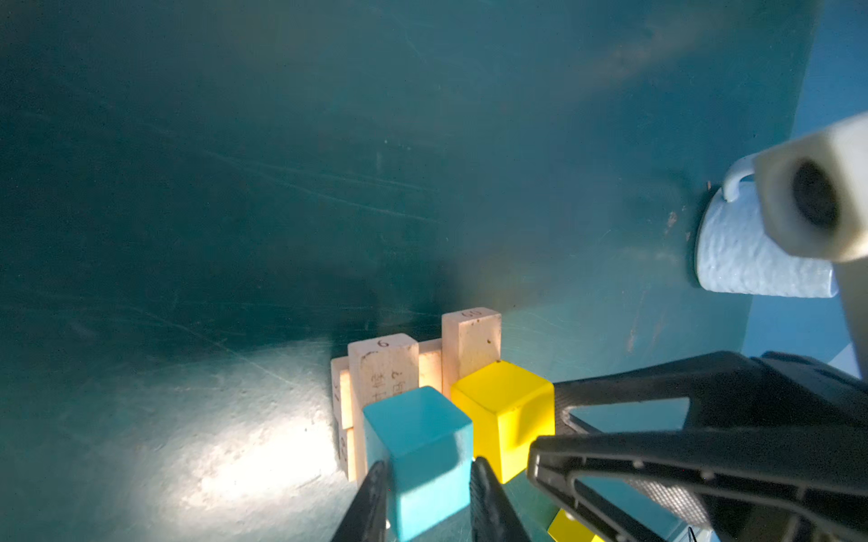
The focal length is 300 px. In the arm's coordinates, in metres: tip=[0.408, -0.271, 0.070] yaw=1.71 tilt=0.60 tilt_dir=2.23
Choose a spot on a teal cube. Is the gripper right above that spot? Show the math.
Teal cube: at (417, 421)
Where the gripper would land: (425, 474)
Error right in the picture ≈ 0.004 m
Error up in the picture ≈ 0.011 m
Picture right, in the arm's axes = (cos(yaw), sin(yaw)) = (cos(1.71), sin(1.71)) = (-0.139, 0.990)
Picture up, in the arm's axes = (-sin(yaw), cos(yaw)) = (-0.990, -0.139)
Move = error right × picture right + error up × picture up = 0.004 × (-0.139, 0.990) + 0.011 × (-0.990, -0.139) = (-0.011, 0.002) m
Target = tip + move = (0.408, -0.271) + (-0.011, 0.002) = (0.397, -0.269) m
Distance to move = √((-0.011)² + 0.002²) = 0.011 m
Lined up (within 0.02 m)? 0.011 < 0.02, so yes
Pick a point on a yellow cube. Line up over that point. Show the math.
Yellow cube: at (504, 403)
Where the gripper would land: (425, 474)
Error right in the picture ≈ 0.039 m
Error up in the picture ≈ 0.009 m
Picture right, in the arm's axes = (cos(yaw), sin(yaw)) = (cos(1.71), sin(1.71)) = (-0.139, 0.990)
Picture up, in the arm's axes = (-sin(yaw), cos(yaw)) = (-0.990, -0.139)
Move = error right × picture right + error up × picture up = 0.039 × (-0.139, 0.990) + 0.009 × (-0.990, -0.139) = (-0.014, 0.037) m
Target = tip + move = (0.408, -0.271) + (-0.014, 0.037) = (0.394, -0.234) m
Distance to move = √((-0.014)² + 0.037²) = 0.040 m
Lined up before the move (within 0.02 m)? 0.040 ≥ 0.02, so no
